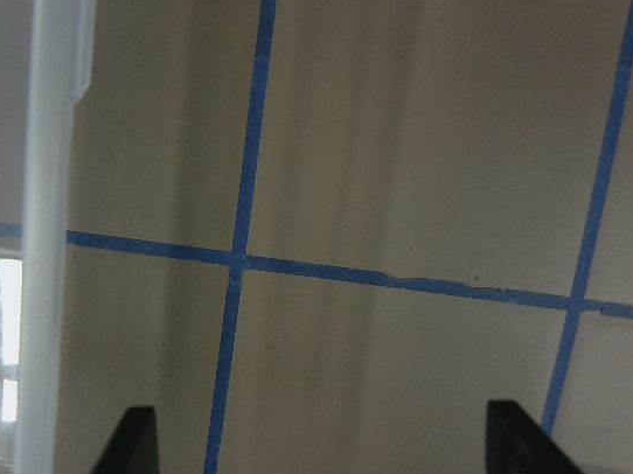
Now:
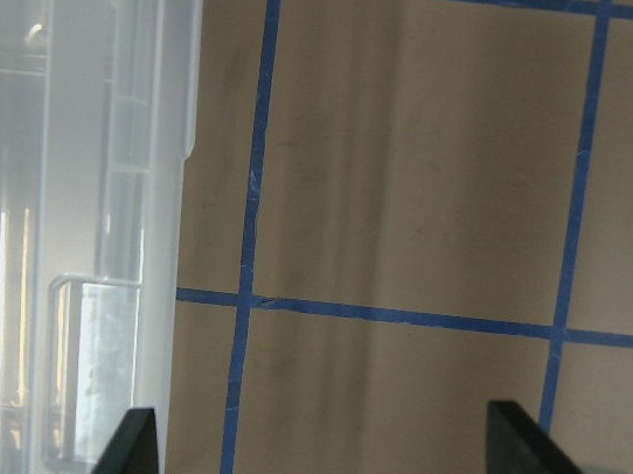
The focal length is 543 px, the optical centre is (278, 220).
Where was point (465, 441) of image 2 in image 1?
[142, 372]
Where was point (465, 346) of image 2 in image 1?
[137, 270]
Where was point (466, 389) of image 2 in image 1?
[141, 316]
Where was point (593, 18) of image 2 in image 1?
out of view
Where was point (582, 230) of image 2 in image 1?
[261, 147]
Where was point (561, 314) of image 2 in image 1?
[240, 239]
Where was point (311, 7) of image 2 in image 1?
out of view
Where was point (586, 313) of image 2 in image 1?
[268, 238]
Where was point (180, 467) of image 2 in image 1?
out of view
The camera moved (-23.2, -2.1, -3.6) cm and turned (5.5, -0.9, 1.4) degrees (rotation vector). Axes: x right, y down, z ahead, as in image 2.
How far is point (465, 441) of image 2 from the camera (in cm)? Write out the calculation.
Same point in image 1: (142, 372)
Lens distortion: small
Without the rotation = (142, 372) rotated by (-5.5, 0.9, -1.4) degrees = (151, 433)
Disparity in x = 151 - 465 = -314 px
Pixels from centre = 151 - 278 = -127 px
Depth = (focal length · move right - pixels from centre · move ahead) / disparity = (543 · (-23.2) - (-127) · (-3.6)) / (-314) = (-12597.6 - 457.2) / (-314) = -13054.8 / (-314) = 41.6 cm
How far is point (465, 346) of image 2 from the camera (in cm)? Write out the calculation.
Same point in image 1: (137, 270)
Lens distortion: small
Without the rotation = (137, 270) rotated by (-5.5, 0.9, -1.4) degrees = (146, 326)
Disparity in x = 146 - 465 = -319 px
Pixels from centre = 146 - 278 = -132 px
Depth = (focal length · move right - pixels from centre · move ahead) / disparity = (543 · (-23.2) - (-132) · (-3.6)) / (-319) = (-12597.6 - 475.2) / (-319) = -13072.8 / (-319) = 41.0 cm
